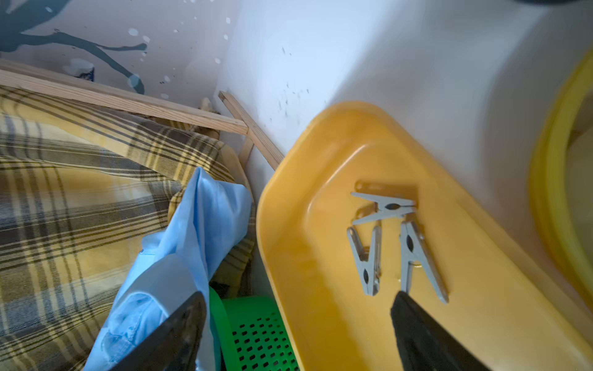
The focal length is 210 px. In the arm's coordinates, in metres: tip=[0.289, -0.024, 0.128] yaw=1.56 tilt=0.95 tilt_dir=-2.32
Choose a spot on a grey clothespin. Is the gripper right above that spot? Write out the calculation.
Grey clothespin: pixel (392, 207)
Spot straight below the gripper: (395, 261)
Error right in the image ≈ 0.001 m
Error up in the image ≈ 0.042 m
Image right, in the arm's axes = (cos(yaw), sin(yaw)) = (cos(1.56), sin(1.56)) = (0.011, 1.000)
Image up, in the arm's axes = (-sin(yaw), cos(yaw)) = (-1.000, 0.011)
Move = error right × image right + error up × image up = 0.001 × (0.011, 1.000) + 0.042 × (-1.000, 0.011) = (-0.042, 0.001) m
New position = tip + move = (0.289, -0.024) + (-0.042, 0.001) = (0.247, -0.023) m
Distance to move = √((-0.042)² + 0.001²) = 0.042 m
Lined up (within 0.02 m)? 0.042 ≥ 0.02, so no
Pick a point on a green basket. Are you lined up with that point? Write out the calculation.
Green basket: pixel (256, 347)
Spot straight below the gripper: (395, 261)
Error right in the image ≈ -0.119 m
Error up in the image ≈ -0.089 m
Image right, in the arm's axes = (cos(yaw), sin(yaw)) = (cos(1.56), sin(1.56)) = (0.011, 1.000)
Image up, in the arm's axes = (-sin(yaw), cos(yaw)) = (-1.000, 0.011)
Move = error right × image right + error up × image up = -0.119 × (0.011, 1.000) + (-0.089) × (-1.000, 0.011) = (0.088, -0.120) m
New position = tip + move = (0.289, -0.024) + (0.088, -0.120) = (0.377, -0.144) m
Distance to move = √(0.088² + (-0.120)²) = 0.149 m
Lined up (within 0.02 m)? 0.149 ≥ 0.02, so no
